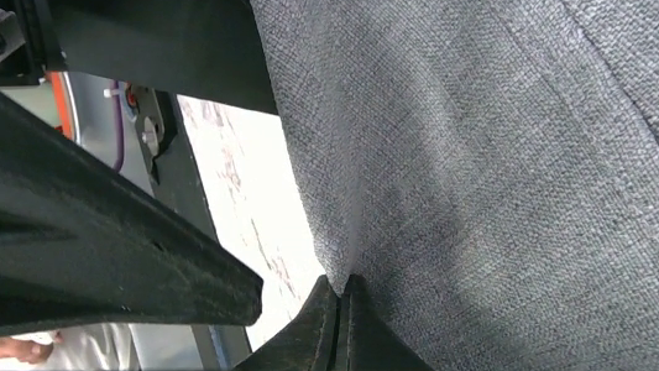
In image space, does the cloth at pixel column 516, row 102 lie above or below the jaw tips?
above
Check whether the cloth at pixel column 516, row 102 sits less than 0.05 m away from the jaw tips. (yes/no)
no
